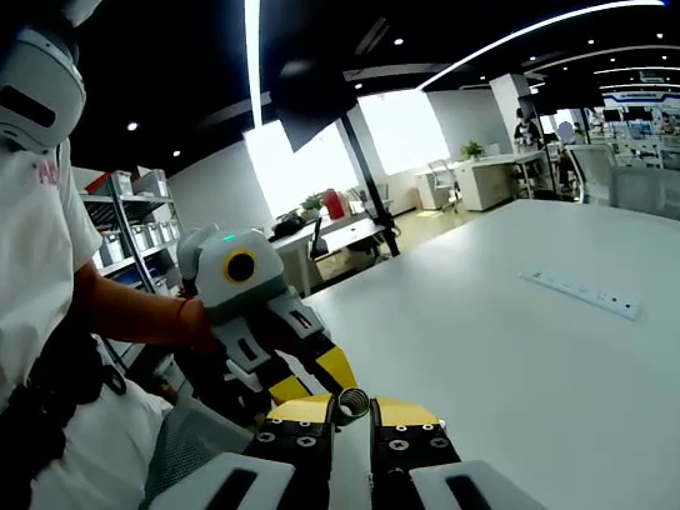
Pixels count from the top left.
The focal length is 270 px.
What's the camera's distance to point <264, 208>? Measure in centimetres.
Answer:
approximately 415 cm
What's the camera's distance to point <479, 111>? Measure in centimetres.
Answer:
approximately 467 cm
What's the camera's distance to point <394, 344>? Measure in centimetres.
Answer:
approximately 46 cm
What's the camera's distance to point <154, 209>? Measure in centimetres.
Answer:
approximately 254 cm
What's the camera's distance to point <328, 240>? Measure in centimetres.
Answer:
approximately 112 cm
